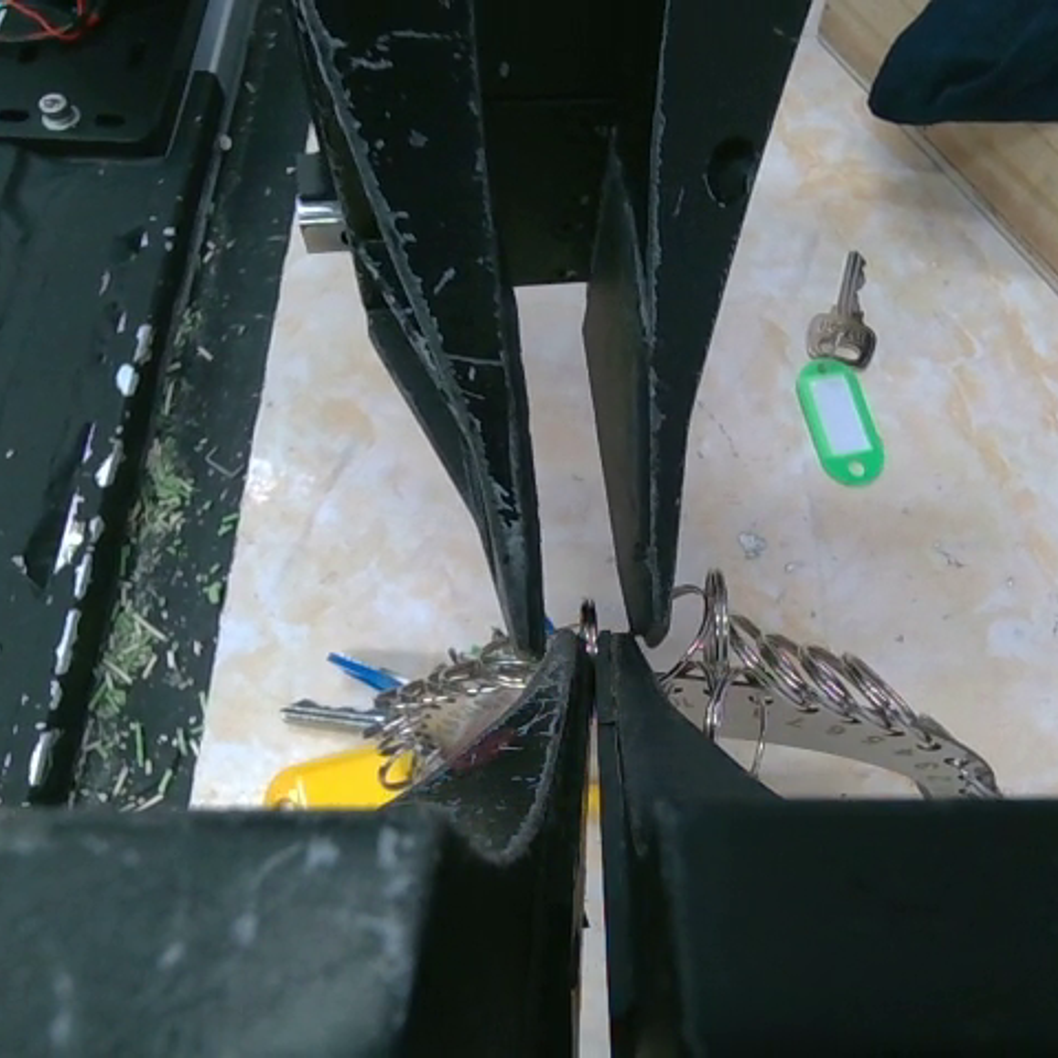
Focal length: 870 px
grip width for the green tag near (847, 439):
23 millimeters
